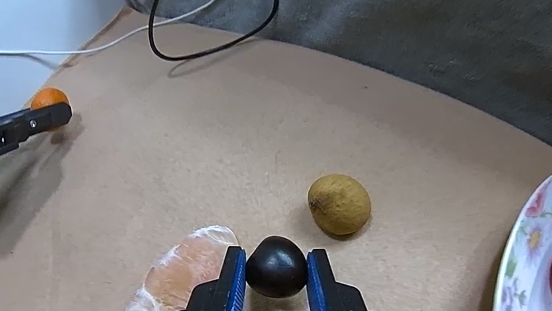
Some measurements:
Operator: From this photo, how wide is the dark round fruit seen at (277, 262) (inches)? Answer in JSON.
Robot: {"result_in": 0.9}
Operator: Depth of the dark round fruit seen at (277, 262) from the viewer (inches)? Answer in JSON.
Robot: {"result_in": 4.5}
